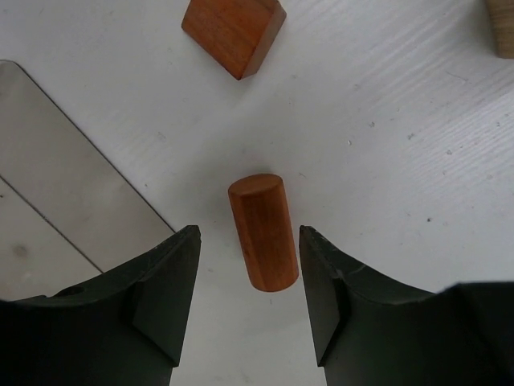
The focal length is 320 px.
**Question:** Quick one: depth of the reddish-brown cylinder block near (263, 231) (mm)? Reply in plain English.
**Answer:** The camera sees the reddish-brown cylinder block near (263, 231) at a depth of 158 millimeters.

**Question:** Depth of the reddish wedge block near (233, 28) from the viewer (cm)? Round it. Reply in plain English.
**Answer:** The range from the camera to the reddish wedge block near (233, 28) is 12 centimeters.

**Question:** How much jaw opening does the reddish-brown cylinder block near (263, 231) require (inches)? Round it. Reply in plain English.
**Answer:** To fit around the reddish-brown cylinder block near (263, 231), the fingers should spread 1 inch.

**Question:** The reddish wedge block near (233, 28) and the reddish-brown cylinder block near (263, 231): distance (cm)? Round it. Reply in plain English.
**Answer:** As the crow flies, the reddish wedge block near (233, 28) to the reddish-brown cylinder block near (263, 231) is 9 centimeters.

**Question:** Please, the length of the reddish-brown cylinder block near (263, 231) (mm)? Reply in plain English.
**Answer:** In real life, the reddish-brown cylinder block near (263, 231) is about 64 millimeters long.

